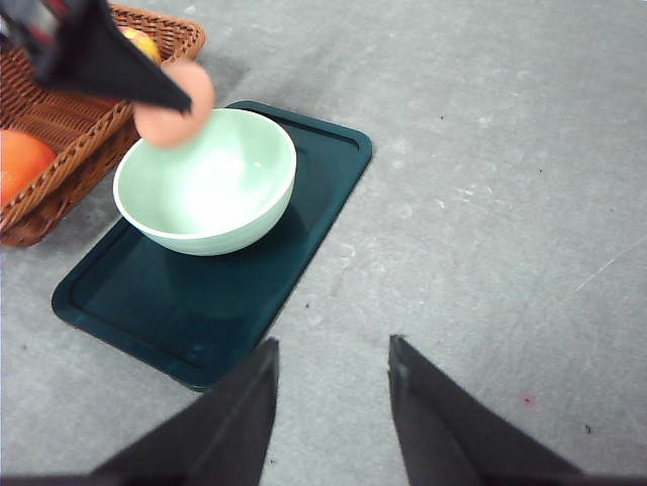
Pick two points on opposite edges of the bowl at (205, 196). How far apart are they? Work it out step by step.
Actual size ≈ 12.4 cm
Edges: (128, 219), (294, 152)
Size in pixels = √((294 − 128)² + (219 − 152)²) = 179 px
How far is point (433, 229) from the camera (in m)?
0.375
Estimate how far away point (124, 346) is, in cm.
31.9
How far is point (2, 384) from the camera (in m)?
0.316
